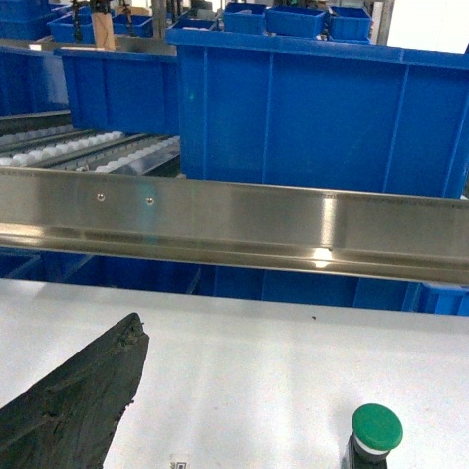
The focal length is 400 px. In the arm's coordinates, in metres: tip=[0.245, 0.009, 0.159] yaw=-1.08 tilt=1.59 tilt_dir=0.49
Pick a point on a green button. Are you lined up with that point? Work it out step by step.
Green button: pixel (376, 429)
Where the gripper would land if lowered vertically: below the picture
Gap right in the picture ≈ 0.070 m
Gap up in the picture ≈ 0.111 m
Picture right, in the arm's axes = (cos(yaw), sin(yaw)) = (cos(-1.08), sin(-1.08)) = (0.471, -0.882)
Picture up, in the arm's axes = (-sin(yaw), cos(yaw)) = (0.882, 0.471)
Move = gap right · picture right + gap up · picture up = 0.070 · (0.471, -0.882) + 0.111 · (0.882, 0.471) = (0.131, -0.009) m
Goal = tip + move = (0.245, 0.009) + (0.131, -0.009) = (0.376, 0.000) m
Length of the move = √(0.131² + (-0.009)²) = 0.131 m
Lined up (within 0.02 m)? 0.131 ≥ 0.02, so no
